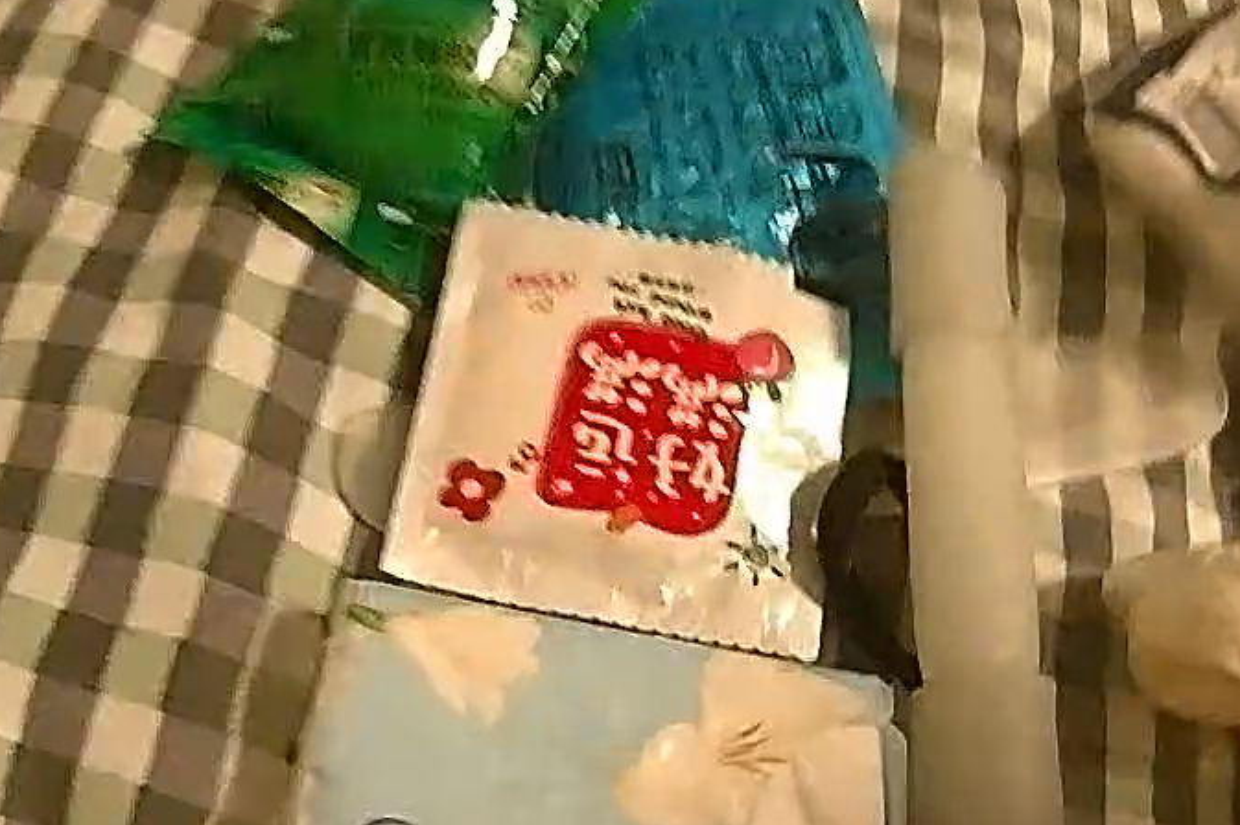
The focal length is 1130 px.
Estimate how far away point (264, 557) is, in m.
0.155
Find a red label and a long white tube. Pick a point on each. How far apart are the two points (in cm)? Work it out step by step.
Red label: at (647, 404), depth ≈ 16.0 cm
Long white tube: at (986, 787), depth ≈ 14.1 cm
Gap in the image plane ≈ 6.9 cm
Depth gap = 16.0 − 14.1 = 1.9 cm
Straight-line distance = √(gap in the image plane² + depth gap²) = √(6.9² + 1.9²) = 7.2 cm
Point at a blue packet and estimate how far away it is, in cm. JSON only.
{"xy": [739, 113], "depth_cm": 18.0}
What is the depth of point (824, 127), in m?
0.180
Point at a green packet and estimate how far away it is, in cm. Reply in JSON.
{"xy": [391, 96], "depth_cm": 17.5}
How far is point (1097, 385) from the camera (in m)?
0.177
